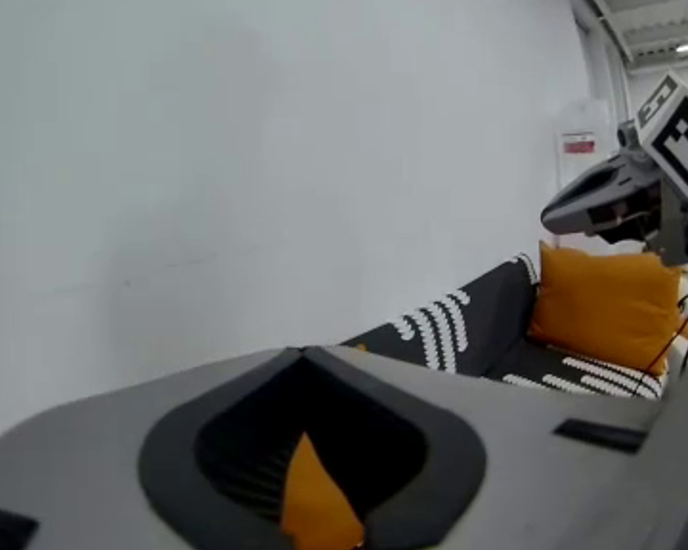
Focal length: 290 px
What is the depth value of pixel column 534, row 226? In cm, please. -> 121.1
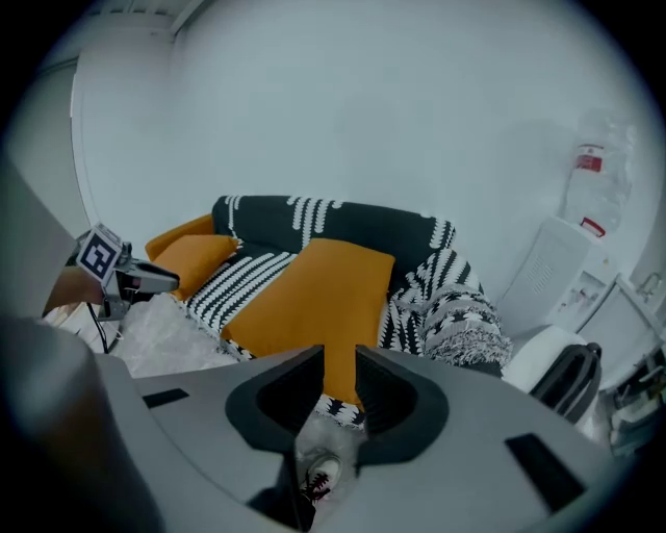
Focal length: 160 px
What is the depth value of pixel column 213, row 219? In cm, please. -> 100.5
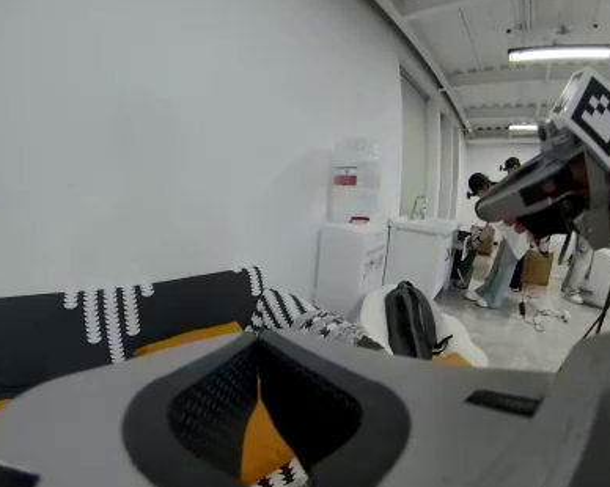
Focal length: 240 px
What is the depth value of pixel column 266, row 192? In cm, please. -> 100.7
